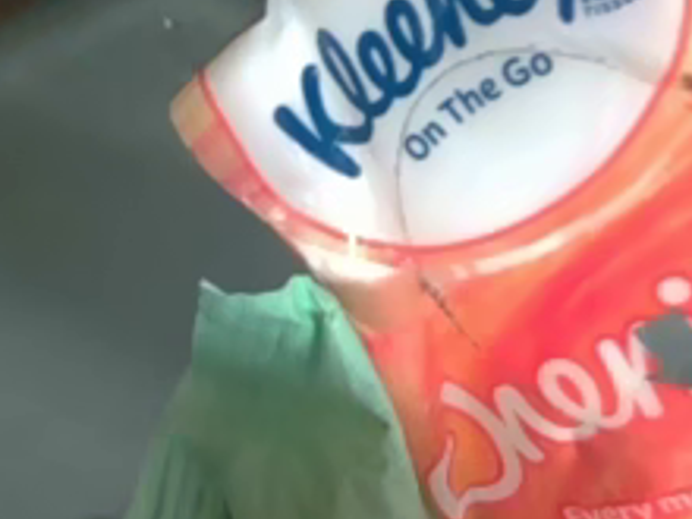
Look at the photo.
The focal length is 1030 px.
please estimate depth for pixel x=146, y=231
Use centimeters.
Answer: 34.7 centimeters.
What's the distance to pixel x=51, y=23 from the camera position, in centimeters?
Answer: 33.6 centimeters.
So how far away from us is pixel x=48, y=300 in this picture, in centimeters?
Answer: 34.1 centimeters.
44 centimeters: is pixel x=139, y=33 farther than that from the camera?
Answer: No.
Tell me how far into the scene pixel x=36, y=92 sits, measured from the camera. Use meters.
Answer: 0.339 meters.
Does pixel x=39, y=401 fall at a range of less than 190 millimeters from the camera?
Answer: No.
